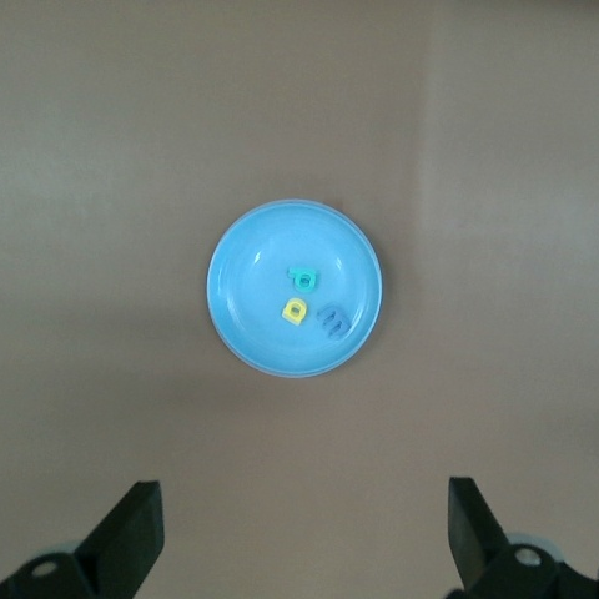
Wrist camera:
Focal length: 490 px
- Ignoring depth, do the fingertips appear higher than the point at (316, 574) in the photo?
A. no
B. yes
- B
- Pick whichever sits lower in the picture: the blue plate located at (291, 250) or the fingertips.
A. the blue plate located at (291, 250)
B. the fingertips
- B
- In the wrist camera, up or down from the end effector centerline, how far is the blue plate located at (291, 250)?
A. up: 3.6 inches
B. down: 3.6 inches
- A
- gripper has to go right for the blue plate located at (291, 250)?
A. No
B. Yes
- A
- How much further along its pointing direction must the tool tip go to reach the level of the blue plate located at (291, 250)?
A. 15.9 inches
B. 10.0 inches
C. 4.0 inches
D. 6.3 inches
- A
